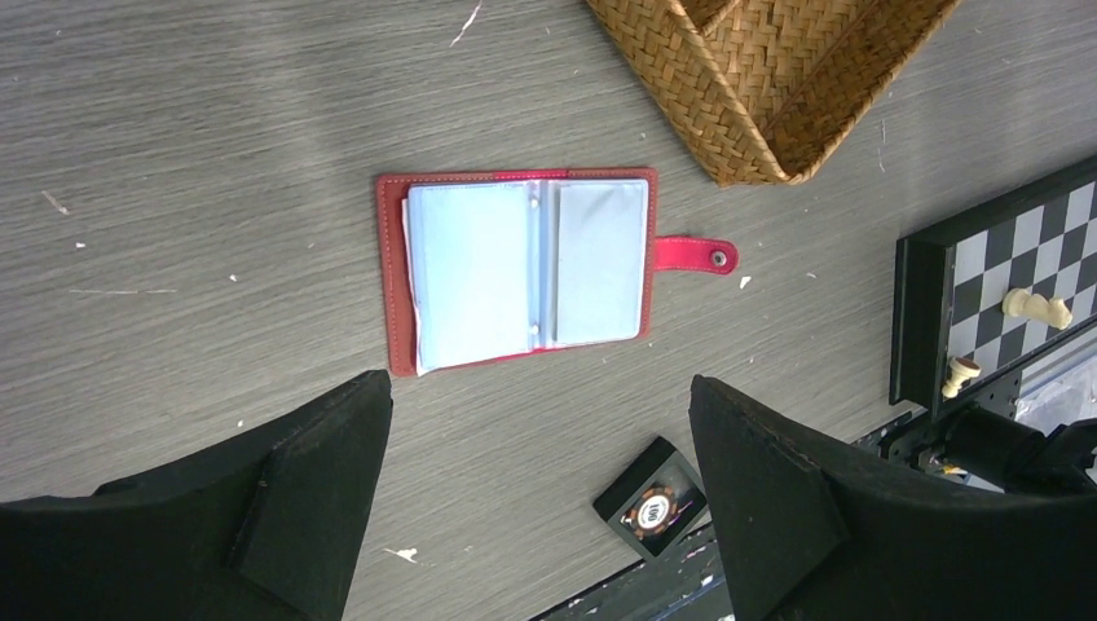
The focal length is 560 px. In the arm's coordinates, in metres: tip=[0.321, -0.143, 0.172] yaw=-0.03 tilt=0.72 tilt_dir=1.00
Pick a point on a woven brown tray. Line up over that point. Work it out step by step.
Woven brown tray: pixel (767, 71)
Spot straight below the gripper: (417, 276)
Error right in the image ~ 0.220 m
Error up in the image ~ 0.110 m
Image right, in the arm's axes = (cos(yaw), sin(yaw)) = (cos(-0.03), sin(-0.03)) = (1.000, -0.030)
Image up, in the arm's axes = (-sin(yaw), cos(yaw)) = (0.030, 1.000)
Move = error right * image right + error up * image up = 0.220 * (1.000, -0.030) + 0.110 * (0.030, 1.000) = (0.223, 0.103) m
New position = tip + move = (0.321, -0.143) + (0.223, 0.103) = (0.544, -0.040) m
Length of the move = sqrt(0.223**2 + 0.103**2) = 0.246 m
Lined up before moving (within 0.02 m)? 0.246 >= 0.02, so no
